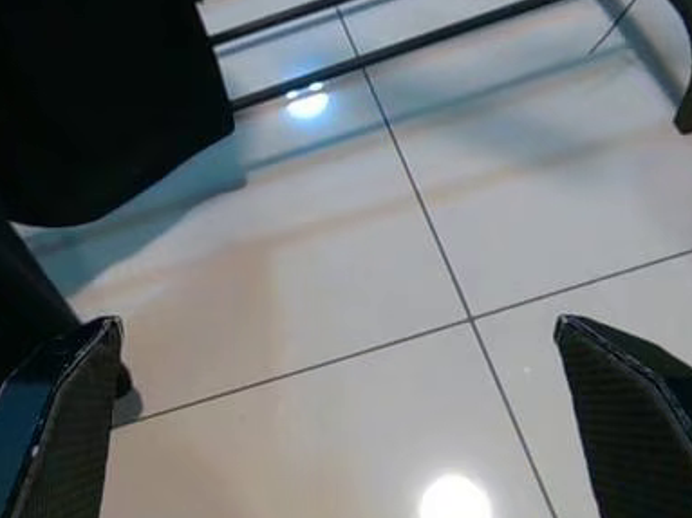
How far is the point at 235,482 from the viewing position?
775 millimetres

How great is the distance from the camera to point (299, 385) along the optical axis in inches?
32.19

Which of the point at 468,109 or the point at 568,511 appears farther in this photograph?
the point at 468,109

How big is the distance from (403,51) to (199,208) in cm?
32.2

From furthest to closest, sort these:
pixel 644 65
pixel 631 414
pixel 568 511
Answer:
pixel 644 65 → pixel 568 511 → pixel 631 414

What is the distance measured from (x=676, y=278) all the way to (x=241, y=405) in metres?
0.493

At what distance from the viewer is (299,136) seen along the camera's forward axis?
0.979 metres

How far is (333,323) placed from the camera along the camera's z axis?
846mm

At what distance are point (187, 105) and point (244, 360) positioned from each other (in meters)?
0.295

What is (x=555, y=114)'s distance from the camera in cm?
94.6

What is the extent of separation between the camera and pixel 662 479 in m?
0.087

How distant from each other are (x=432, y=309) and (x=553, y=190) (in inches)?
8.26

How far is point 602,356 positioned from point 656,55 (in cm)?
98.2

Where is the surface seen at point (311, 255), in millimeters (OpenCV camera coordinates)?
(-42, -6, 889)

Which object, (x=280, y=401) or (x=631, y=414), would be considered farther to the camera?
(x=280, y=401)

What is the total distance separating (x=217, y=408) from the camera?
813mm

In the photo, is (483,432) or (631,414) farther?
(483,432)

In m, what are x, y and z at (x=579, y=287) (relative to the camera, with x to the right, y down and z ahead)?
(0.255, 0.031, 0.836)

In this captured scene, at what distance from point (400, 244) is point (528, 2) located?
319mm

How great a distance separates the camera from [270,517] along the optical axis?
0.757 meters

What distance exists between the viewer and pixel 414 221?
896mm

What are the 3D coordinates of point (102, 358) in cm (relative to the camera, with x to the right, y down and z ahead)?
(-3.3, 1.3, 9.8)

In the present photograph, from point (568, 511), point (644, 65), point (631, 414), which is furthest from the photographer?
point (644, 65)
